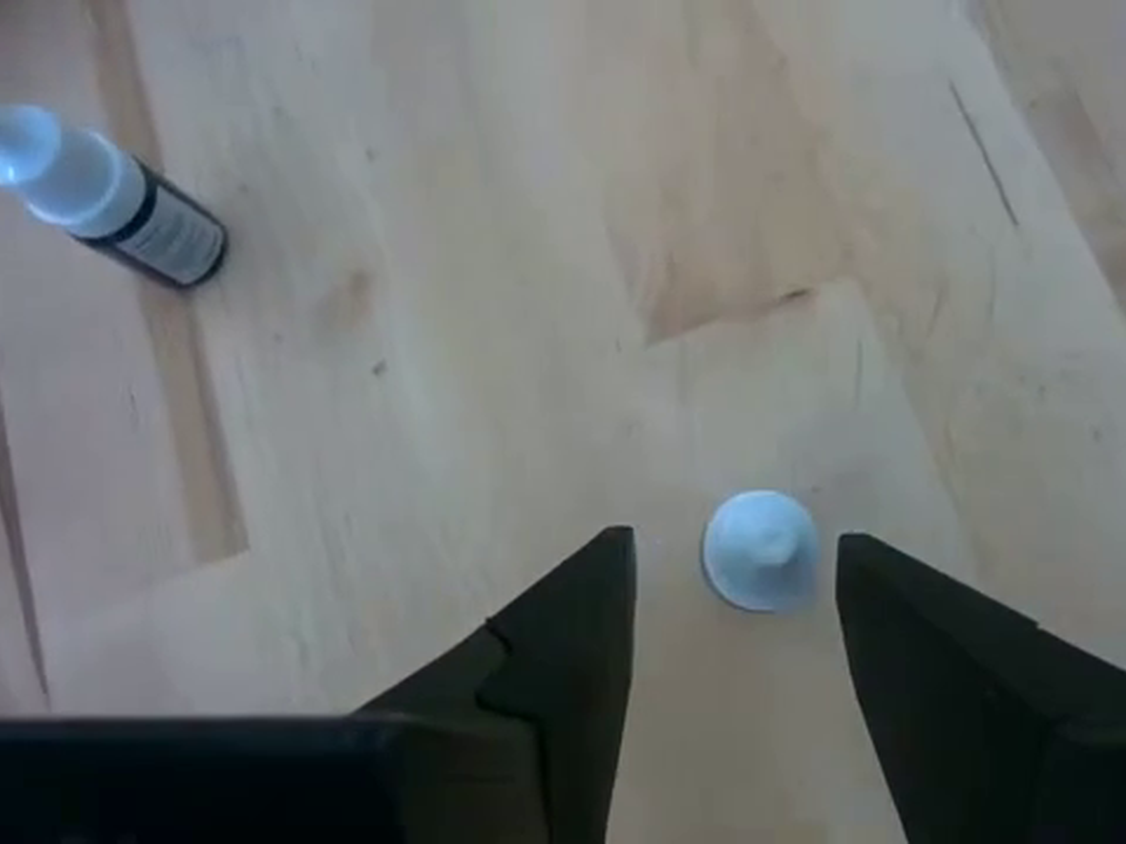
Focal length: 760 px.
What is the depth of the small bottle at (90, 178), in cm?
13.2
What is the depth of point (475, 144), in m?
0.161
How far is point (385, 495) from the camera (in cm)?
14.7
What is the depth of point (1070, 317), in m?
0.149
